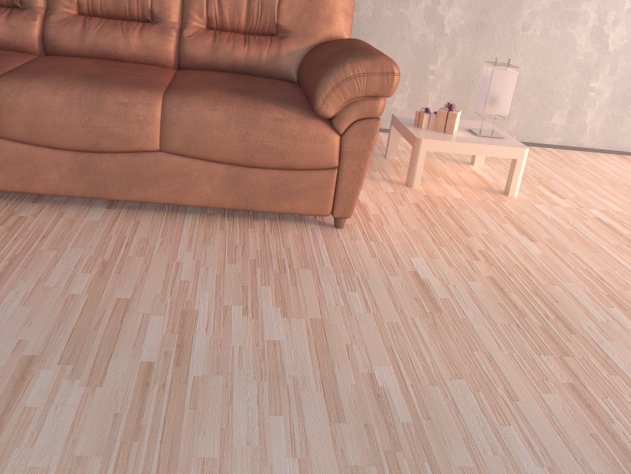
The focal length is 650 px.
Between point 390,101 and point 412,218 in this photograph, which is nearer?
point 412,218

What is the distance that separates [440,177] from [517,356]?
167 cm

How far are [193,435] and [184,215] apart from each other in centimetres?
121

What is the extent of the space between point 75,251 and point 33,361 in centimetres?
60

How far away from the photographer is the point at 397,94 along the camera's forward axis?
4.05 m

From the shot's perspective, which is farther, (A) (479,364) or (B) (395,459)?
(A) (479,364)

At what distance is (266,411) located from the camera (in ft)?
4.67

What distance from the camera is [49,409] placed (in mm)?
1332

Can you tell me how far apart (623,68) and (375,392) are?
3.46 m

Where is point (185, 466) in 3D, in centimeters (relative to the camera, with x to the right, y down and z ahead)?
(-25, 43, 124)

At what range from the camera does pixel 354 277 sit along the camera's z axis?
211 cm

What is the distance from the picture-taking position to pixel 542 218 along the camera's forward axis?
2.90 m

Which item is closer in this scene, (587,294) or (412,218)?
(587,294)

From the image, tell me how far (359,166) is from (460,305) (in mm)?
642

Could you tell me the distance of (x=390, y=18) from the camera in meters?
3.86

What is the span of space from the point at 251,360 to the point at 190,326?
210 mm

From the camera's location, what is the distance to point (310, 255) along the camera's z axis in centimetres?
222

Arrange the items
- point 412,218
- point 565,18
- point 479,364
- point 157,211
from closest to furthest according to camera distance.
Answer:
1. point 479,364
2. point 157,211
3. point 412,218
4. point 565,18

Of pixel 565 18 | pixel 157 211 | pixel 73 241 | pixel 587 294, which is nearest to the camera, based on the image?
pixel 73 241

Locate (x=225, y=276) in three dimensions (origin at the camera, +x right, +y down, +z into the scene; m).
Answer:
(-0.28, 0.12, 1.99)

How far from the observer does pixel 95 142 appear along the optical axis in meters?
2.21

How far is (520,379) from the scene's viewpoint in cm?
168

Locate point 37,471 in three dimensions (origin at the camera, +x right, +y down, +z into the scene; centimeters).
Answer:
(-50, 43, 118)
